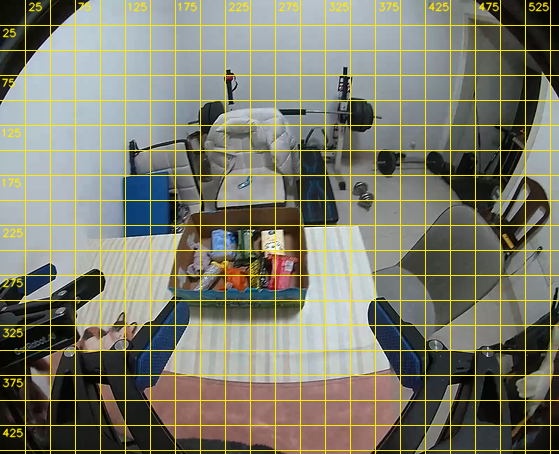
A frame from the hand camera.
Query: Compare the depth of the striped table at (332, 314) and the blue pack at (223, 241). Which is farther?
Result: the blue pack
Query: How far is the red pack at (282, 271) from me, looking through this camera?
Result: around 52.9 centimeters
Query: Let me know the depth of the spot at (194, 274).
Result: around 55.1 centimeters
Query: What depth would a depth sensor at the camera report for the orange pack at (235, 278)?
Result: around 52.8 centimeters
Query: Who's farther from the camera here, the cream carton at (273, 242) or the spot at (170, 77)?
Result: the spot at (170, 77)
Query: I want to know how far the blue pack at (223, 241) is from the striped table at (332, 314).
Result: around 36.1 centimeters
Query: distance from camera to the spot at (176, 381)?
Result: around 39.4 centimeters
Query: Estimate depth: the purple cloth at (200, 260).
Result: around 56.6 centimeters
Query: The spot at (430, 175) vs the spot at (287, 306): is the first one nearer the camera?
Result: no
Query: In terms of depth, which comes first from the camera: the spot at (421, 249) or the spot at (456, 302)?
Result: the spot at (456, 302)
